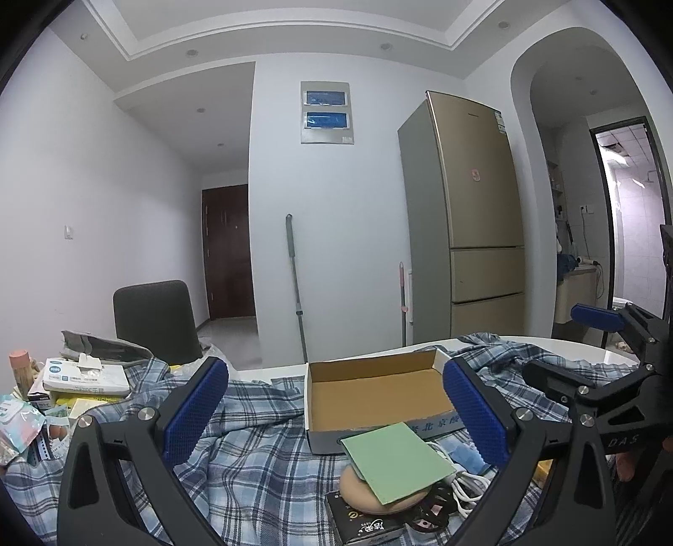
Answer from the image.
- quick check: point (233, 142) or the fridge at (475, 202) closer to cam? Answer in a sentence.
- The fridge at (475, 202) is closest.
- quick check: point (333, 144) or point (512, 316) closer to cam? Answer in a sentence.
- Point (512, 316) is closest.
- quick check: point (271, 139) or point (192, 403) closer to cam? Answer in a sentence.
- Point (192, 403) is closest.
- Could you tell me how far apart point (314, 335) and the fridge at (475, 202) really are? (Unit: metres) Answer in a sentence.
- The distance is about 1.14m.
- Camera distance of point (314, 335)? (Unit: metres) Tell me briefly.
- Maybe 1.49m.
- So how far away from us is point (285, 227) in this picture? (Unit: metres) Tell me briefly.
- Somewhere near 1.42m.
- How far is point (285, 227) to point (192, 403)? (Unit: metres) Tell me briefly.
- About 1.42m apart.
